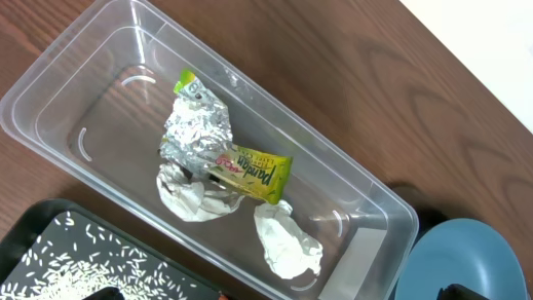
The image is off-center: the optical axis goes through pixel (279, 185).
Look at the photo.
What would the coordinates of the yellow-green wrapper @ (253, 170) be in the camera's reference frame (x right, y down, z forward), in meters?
(-0.025, -0.015, 0.322)
